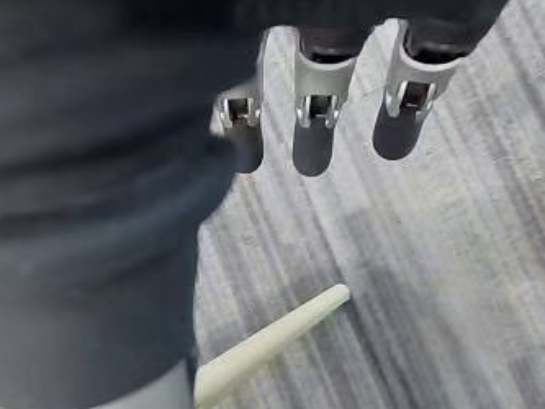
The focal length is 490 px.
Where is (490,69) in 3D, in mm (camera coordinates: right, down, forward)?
(251, -156, 567)

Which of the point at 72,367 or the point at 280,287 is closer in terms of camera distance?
the point at 72,367

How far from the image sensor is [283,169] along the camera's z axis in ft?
2.167

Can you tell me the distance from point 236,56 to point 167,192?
0.019 metres

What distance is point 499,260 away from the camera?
576 mm

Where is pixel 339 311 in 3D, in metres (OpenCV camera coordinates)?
(0.088, 0.139, 0.644)

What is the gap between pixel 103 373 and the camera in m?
0.068

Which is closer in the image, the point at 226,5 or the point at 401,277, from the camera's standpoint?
the point at 226,5

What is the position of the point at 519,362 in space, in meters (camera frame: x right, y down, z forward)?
(0.287, 0.183, 0.575)

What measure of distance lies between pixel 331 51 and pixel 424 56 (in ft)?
0.083

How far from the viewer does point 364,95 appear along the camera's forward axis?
61.8 centimetres

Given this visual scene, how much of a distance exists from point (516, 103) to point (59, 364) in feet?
1.960

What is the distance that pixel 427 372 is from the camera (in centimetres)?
61.0

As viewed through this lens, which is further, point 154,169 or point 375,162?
point 375,162

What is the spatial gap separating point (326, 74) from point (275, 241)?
1.732 ft

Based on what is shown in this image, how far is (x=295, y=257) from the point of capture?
0.661 meters

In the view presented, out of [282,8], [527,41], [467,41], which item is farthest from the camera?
[527,41]

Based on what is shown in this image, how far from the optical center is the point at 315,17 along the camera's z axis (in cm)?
7.7

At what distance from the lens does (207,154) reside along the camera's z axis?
64 mm

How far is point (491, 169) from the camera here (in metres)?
0.573

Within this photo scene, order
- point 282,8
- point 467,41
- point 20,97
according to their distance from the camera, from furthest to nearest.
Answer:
point 467,41, point 282,8, point 20,97

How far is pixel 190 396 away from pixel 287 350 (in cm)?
61.1
